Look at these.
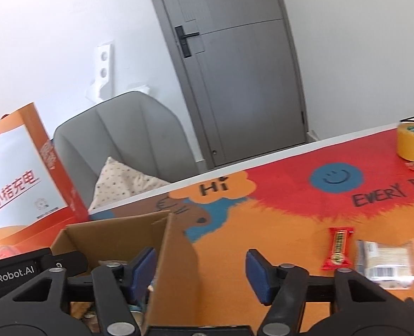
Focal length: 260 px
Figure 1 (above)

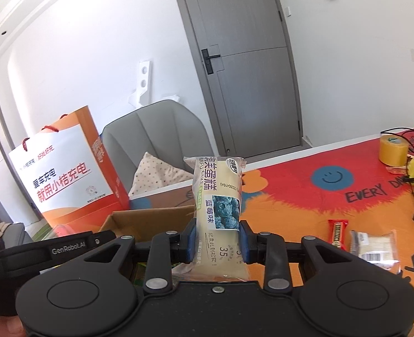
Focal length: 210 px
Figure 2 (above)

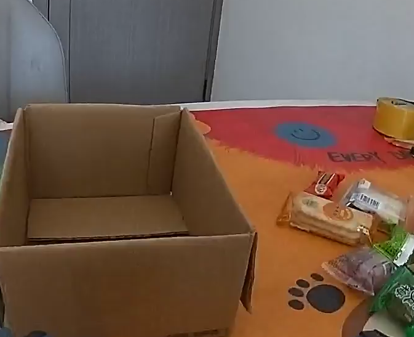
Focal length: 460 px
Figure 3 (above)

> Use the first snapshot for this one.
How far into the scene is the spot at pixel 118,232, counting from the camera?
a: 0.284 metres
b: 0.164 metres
a
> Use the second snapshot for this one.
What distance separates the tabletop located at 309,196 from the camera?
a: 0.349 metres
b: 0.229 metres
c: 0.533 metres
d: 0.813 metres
a
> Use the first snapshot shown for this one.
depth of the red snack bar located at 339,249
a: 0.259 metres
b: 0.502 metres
a
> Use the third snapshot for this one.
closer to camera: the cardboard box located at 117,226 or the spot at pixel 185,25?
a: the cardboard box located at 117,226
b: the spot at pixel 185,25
a
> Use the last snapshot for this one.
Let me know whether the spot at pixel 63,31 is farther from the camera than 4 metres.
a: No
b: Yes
a
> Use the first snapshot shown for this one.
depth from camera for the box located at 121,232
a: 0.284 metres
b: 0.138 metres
a
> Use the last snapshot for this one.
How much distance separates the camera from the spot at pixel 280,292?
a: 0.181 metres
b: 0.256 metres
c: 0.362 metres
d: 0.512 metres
c
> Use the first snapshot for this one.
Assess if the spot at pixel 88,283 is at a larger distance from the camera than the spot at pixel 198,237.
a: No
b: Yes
a
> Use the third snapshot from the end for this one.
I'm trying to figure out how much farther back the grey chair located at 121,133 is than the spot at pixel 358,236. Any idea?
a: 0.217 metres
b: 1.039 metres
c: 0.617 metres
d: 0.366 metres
c
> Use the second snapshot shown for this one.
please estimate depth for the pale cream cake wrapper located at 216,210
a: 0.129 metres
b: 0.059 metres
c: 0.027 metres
a
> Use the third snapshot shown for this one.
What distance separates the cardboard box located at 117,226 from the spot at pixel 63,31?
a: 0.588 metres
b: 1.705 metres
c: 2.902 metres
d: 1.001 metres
b
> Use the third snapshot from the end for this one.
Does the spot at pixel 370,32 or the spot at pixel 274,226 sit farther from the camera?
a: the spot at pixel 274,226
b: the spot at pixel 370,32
b
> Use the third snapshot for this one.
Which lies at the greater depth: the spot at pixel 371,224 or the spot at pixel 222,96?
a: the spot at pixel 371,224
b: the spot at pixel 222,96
b
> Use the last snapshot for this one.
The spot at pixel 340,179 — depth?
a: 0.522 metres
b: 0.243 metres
a
